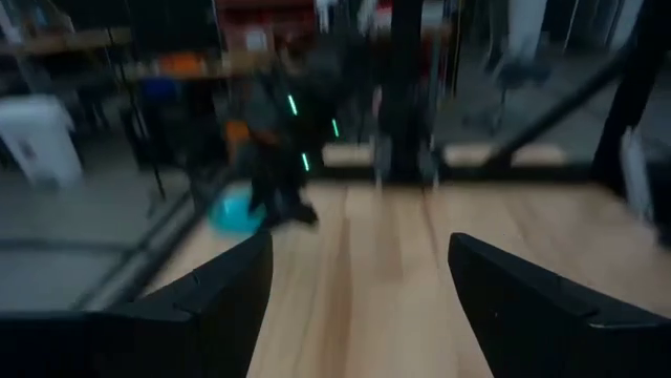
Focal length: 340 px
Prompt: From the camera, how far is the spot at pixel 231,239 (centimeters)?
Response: 54.6cm.

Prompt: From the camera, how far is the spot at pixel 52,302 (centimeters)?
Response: 173.7cm.

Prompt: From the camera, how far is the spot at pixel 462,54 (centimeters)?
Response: 373.5cm.

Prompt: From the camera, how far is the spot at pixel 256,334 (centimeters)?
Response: 9.0cm.

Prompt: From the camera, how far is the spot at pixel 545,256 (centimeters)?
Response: 47.3cm.

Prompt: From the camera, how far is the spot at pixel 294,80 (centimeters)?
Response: 39.0cm.

